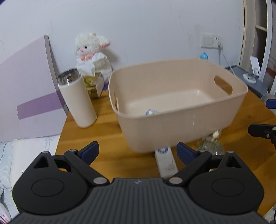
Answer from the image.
> For this image, determine the depth of the cream flask at (76, 99). (Unit: metres)
0.281 m
> For this image, is the camera closer to the beige plastic basket at (181, 127) or not, when compared with the point at (225, 61)? Answer yes or no.
Yes
> How much farther from the viewer is the white plush rabbit at (93, 53) than the white tube at (166, 163) in metres?
0.236 m
> How big is the depth gap between the point at (127, 35) and the tissue box at (94, 86) in metres?
0.107 m
> Looking at this photo, what's the depth of the point at (48, 118) in metres?
0.591 m
> How far do you reckon the white plush rabbit at (93, 53) is from the white tube at (166, 163) in metres?
0.469 m
> Where along the depth axis is the point at (102, 170), counting from the camera in metres?
0.237 m
